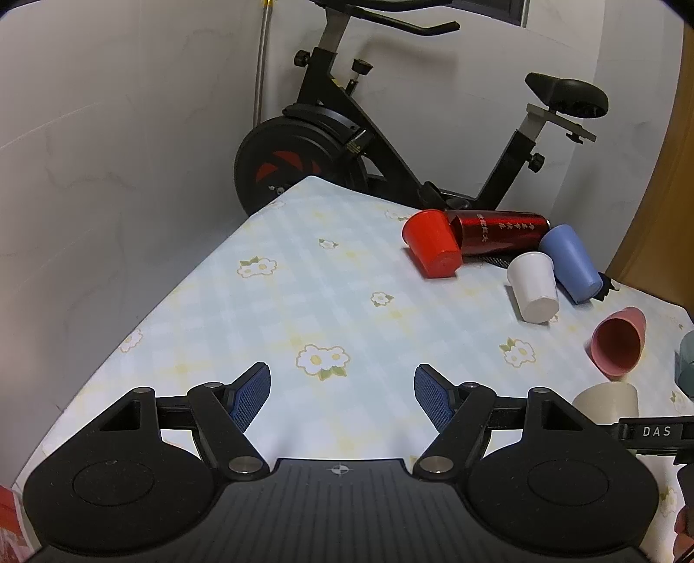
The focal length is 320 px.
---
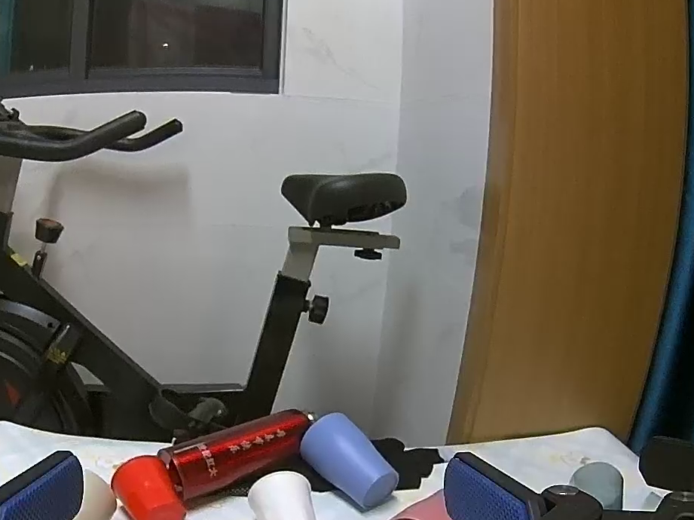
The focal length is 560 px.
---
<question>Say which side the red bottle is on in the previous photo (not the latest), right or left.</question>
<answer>right</answer>
